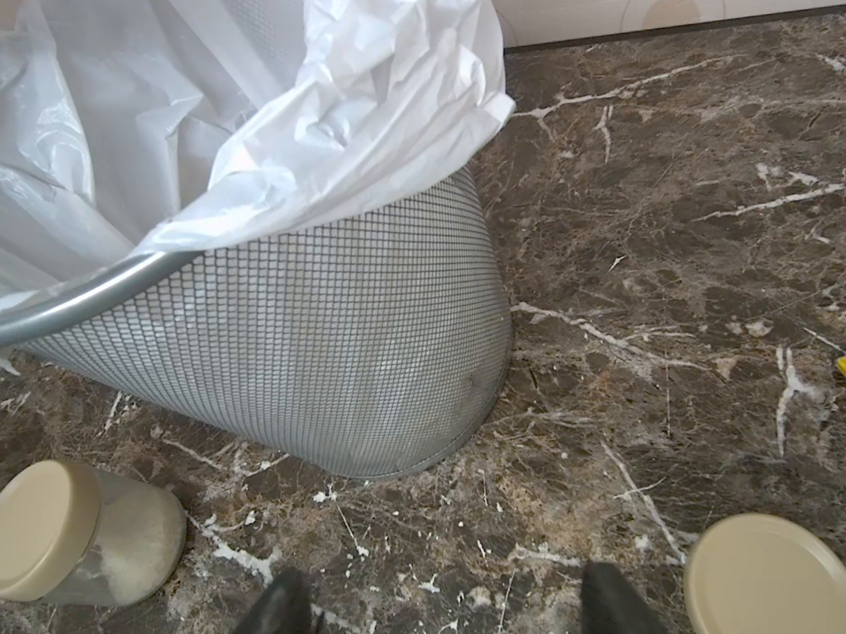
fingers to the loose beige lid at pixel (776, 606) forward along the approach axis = 11 cm.
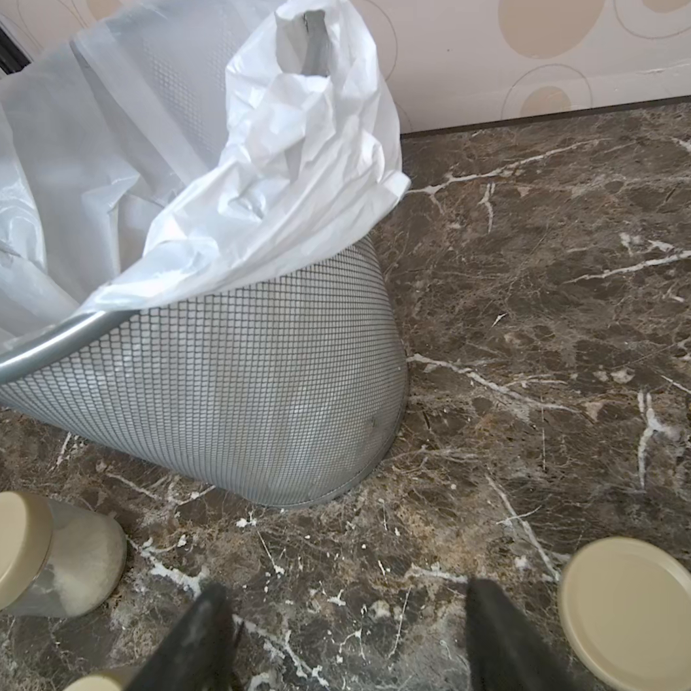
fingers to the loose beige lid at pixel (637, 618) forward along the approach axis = 11 cm.
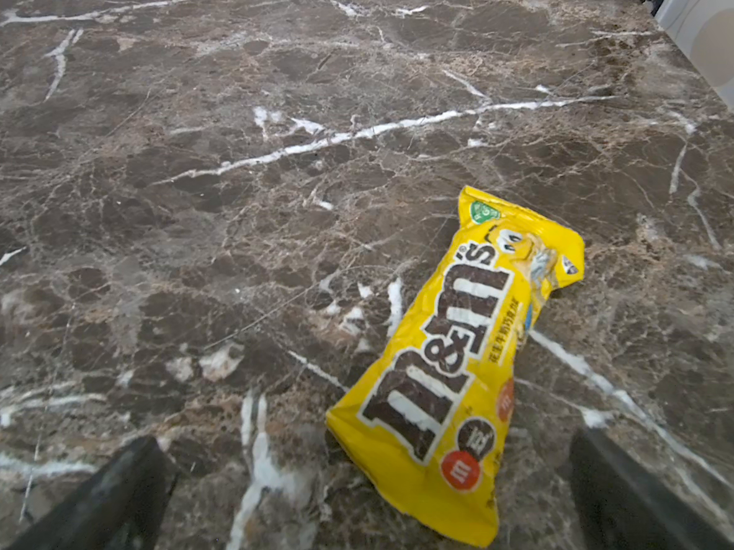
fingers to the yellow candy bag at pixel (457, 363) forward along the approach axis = 5 cm.
